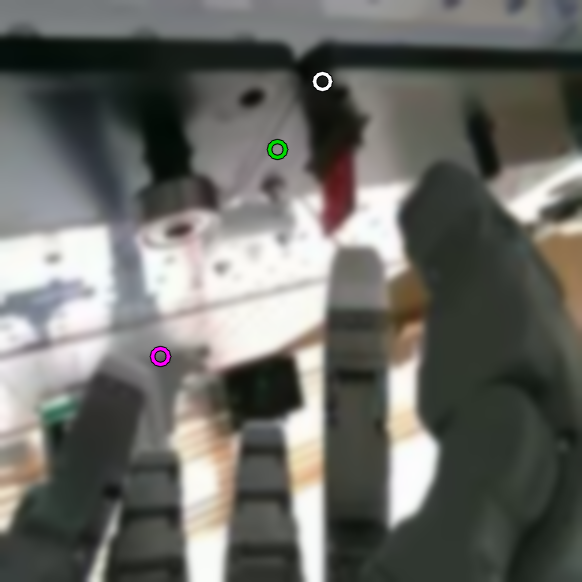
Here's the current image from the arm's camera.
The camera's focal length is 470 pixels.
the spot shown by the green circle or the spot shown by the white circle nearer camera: The spot shown by the white circle.
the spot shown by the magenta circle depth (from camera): 19.4 in.
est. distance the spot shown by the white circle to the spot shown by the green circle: 1.2 in.
